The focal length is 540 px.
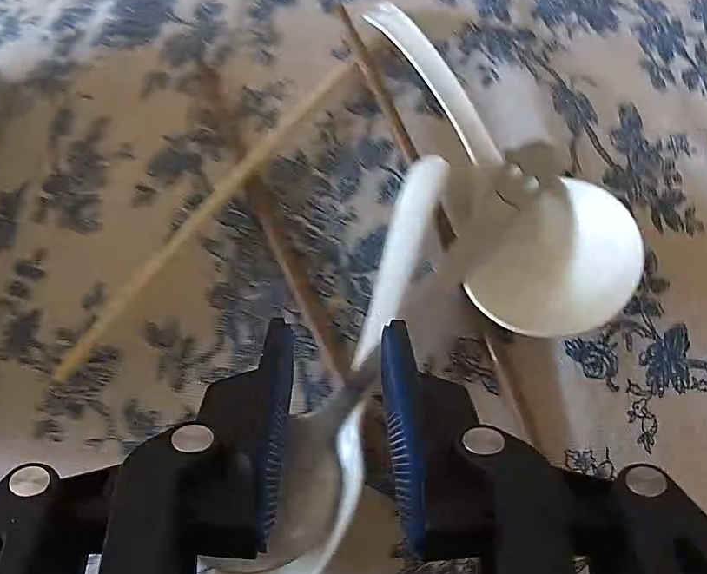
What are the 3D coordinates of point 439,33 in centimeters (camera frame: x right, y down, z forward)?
(3.9, -11.1, 21.5)

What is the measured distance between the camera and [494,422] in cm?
15.1

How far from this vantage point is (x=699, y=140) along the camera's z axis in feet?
0.589

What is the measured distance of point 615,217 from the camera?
5.88 inches

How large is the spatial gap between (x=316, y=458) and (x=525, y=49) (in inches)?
7.19

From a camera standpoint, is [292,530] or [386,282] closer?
[292,530]

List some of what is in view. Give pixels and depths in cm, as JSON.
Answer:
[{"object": "metal spoon", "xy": [323, 472], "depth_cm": 14.6}, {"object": "white spoon", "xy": [393, 255], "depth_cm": 16.4}, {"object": "pale chopstick", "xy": [210, 212], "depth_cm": 19.0}]

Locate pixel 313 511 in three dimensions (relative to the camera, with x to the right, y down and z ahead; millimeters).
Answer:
(-10, 63, 140)

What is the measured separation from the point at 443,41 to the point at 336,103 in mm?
58

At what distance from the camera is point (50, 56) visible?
24.4 centimetres

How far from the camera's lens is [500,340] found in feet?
0.526

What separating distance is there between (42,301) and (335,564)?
14.2 cm

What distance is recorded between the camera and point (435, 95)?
198 mm

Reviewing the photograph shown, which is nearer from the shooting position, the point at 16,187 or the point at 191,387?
the point at 191,387

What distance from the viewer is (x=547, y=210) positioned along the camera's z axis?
16.0 cm

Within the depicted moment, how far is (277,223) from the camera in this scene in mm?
185

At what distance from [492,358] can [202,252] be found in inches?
4.11
